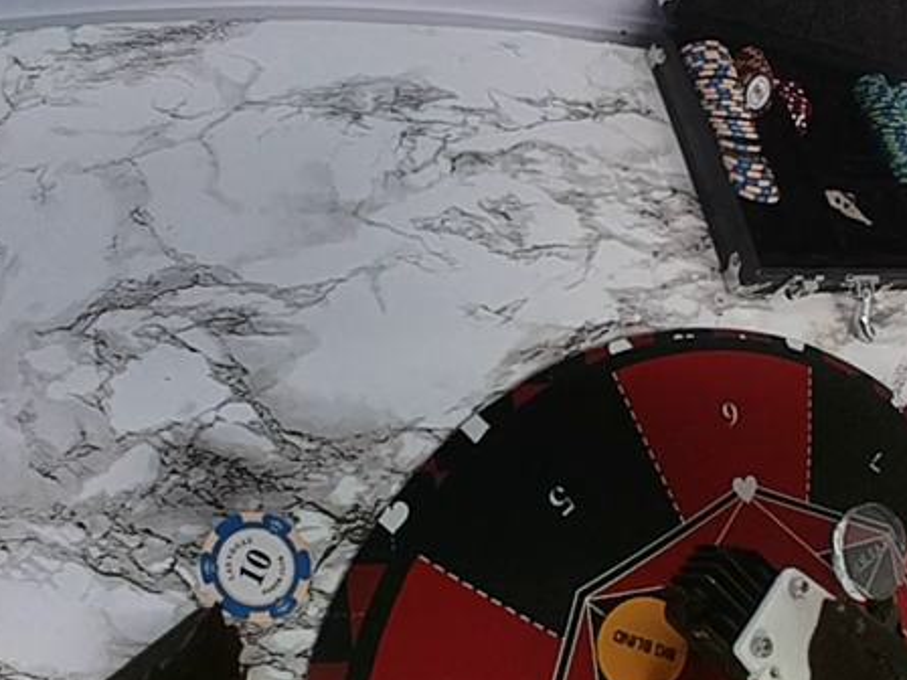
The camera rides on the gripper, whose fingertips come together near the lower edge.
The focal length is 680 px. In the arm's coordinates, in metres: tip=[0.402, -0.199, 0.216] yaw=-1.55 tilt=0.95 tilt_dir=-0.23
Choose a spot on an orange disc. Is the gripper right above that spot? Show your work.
Orange disc: at (640, 648)
Where the gripper would land: (371, 630)
Error right in the image: about 0.127 m
Error up in the image: about -0.011 m
Image right, in the arm's axes = (cos(yaw), sin(yaw)) = (cos(-1.55), sin(-1.55)) = (0.021, -1.000)
Image up, in the arm's axes = (-sin(yaw), cos(yaw)) = (1.000, 0.021)
Move = error right * image right + error up * image up = 0.127 * (0.021, -1.000) + (-0.011) * (1.000, 0.021) = (-0.008, -0.127) m
Target = tip + move = (0.402, -0.199) + (-0.008, -0.127) = (0.394, -0.326) m
Length of the move = sqrt((-0.008)^2 + (-0.127)^2) = 0.127 m
Lined up (within 0.02 m)? 0.127 >= 0.02, so no
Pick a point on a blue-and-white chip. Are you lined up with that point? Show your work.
Blue-and-white chip: at (254, 565)
Where the gripper would land: (371, 630)
Error right in the image: about -0.049 m
Error up in the image: about 0.021 m
Image right, in the arm's axes = (cos(yaw), sin(yaw)) = (cos(-1.55), sin(-1.55)) = (0.021, -1.000)
Image up, in the arm's axes = (-sin(yaw), cos(yaw)) = (1.000, 0.021)
Move = error right * image right + error up * image up = -0.049 * (0.021, -1.000) + 0.021 * (1.000, 0.021) = (0.020, 0.049) m
Target = tip + move = (0.402, -0.199) + (0.020, 0.049) = (0.422, -0.150) m
Length of the move = sqrt(0.020^2 + 0.049^2) = 0.053 m
Lined up (within 0.02 m)? 0.053 >= 0.02, so no
